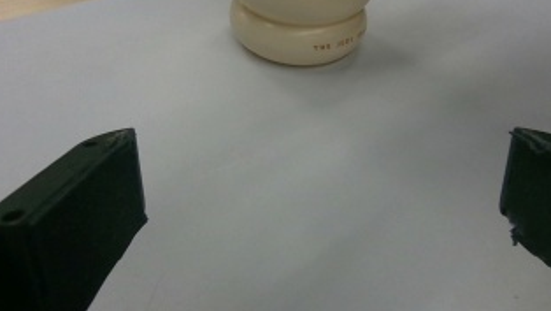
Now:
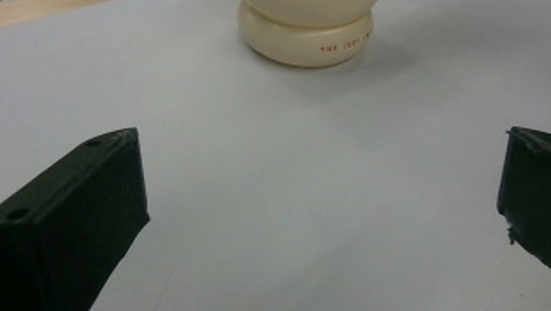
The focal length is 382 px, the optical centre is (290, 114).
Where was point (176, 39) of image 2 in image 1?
[167, 37]
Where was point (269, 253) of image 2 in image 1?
[261, 256]
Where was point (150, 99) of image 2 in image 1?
[140, 98]
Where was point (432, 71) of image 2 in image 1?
[426, 69]
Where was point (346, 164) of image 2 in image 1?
[339, 164]
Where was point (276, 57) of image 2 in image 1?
[268, 55]
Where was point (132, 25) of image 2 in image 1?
[122, 23]
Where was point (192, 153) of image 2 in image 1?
[182, 154]
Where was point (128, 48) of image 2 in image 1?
[118, 46]
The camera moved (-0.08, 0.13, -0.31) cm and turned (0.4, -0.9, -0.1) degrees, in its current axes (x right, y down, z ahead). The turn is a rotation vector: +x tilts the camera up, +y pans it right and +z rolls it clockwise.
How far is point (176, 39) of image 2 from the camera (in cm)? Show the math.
In image 1: (167, 37)
Lens distortion: small
With the camera's turn undone = (167, 37) rotated by (-0.4, 0.9, 0.1) degrees = (174, 40)
Disparity in x = 174 - 176 = -2 px, too small to triangulate
Estimated depth ~ 30.2 cm
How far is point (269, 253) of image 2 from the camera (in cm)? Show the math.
In image 1: (261, 256)
Lens distortion: small
With the camera's turn undone = (261, 256) rotated by (-0.4, 0.9, 0.1) degrees = (267, 259)
Disparity in y = 259 - 253 = 6 px, too small to triangulate
Estimated depth ~ 17.5 cm
